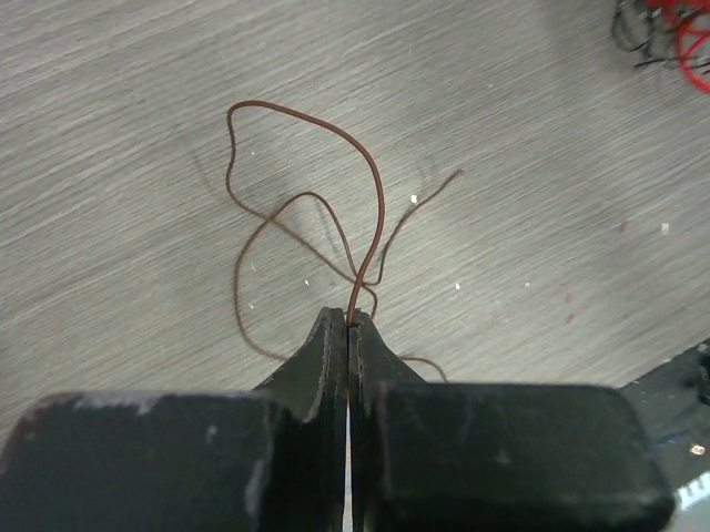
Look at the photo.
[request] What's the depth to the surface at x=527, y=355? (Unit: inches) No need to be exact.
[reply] 12 inches
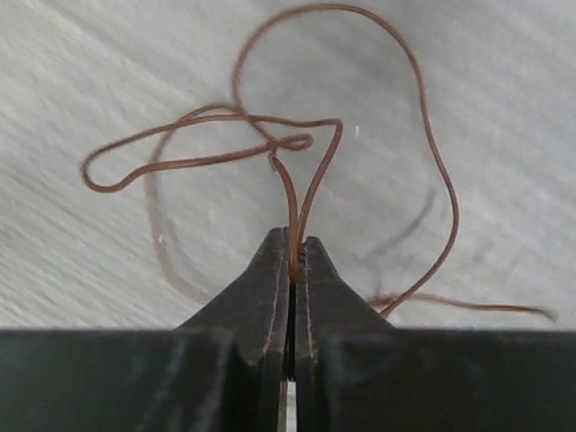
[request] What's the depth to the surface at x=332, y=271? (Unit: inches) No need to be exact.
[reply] 4 inches
